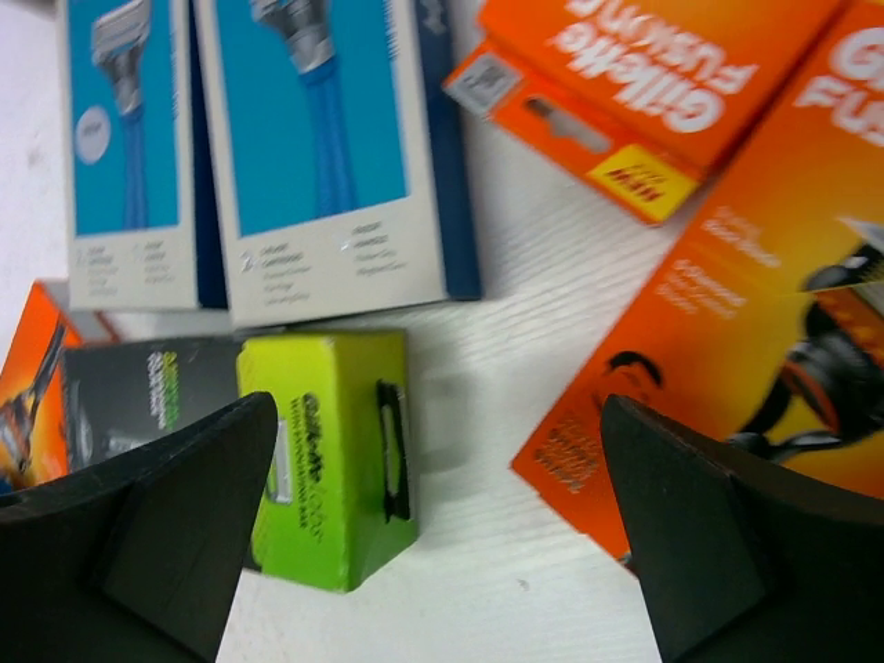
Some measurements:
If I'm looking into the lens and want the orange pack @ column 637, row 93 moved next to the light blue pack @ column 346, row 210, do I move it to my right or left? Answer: right
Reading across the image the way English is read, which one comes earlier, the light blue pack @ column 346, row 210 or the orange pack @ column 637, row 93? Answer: the light blue pack
